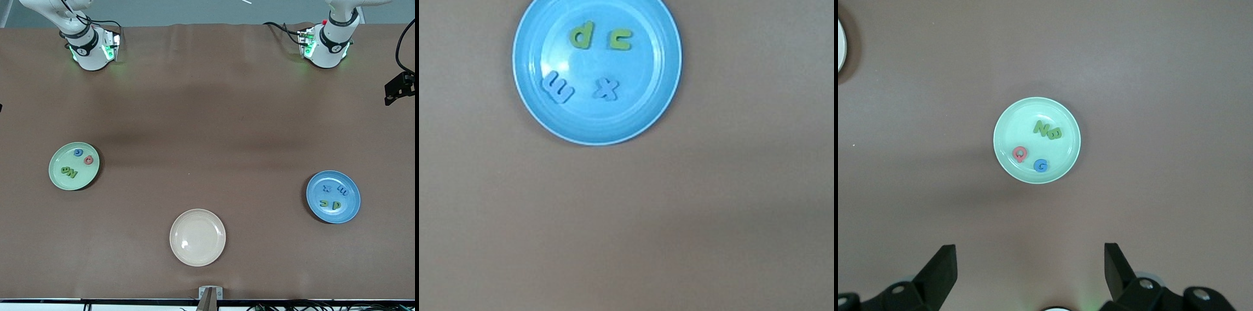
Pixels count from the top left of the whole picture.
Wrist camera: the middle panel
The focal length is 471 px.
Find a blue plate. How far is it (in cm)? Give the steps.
Pixel: (602, 121)
Edges: (512, 58), (682, 58)
Apparent size = 682 - 512 = 170 px
Physical size ≈ 20.0 cm
Depth = focal length × physical size / apparent size = 471 × 20.0 / 170 = 55.4 cm
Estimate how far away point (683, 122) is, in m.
0.586
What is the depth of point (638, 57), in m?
0.568
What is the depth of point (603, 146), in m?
0.595
